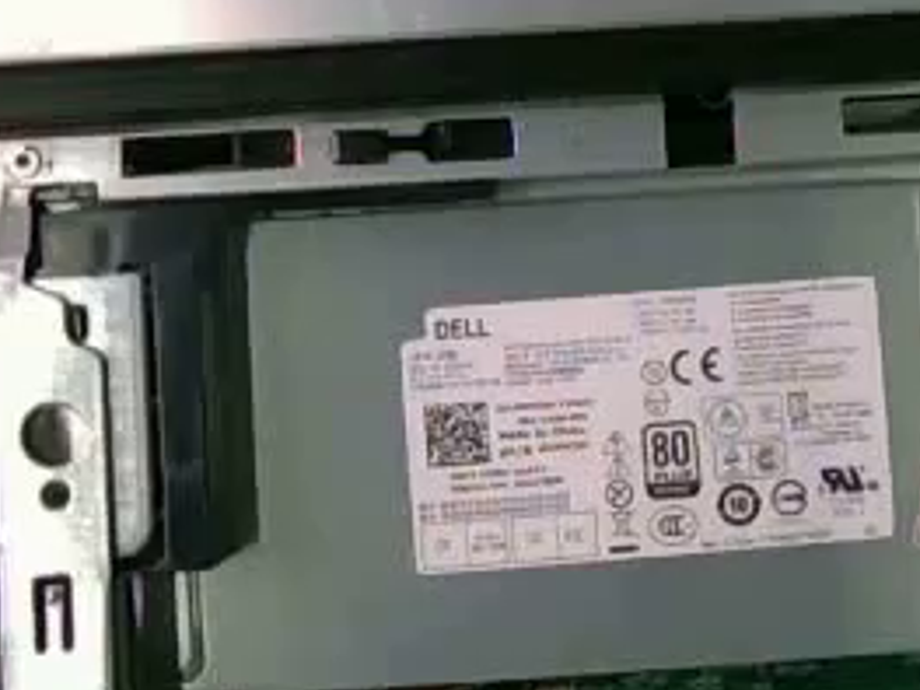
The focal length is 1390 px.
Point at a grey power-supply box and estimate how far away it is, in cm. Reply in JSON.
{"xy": [638, 425], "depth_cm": 22.2}
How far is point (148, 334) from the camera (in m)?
0.209
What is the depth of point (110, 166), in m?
0.211
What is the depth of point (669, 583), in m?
0.222
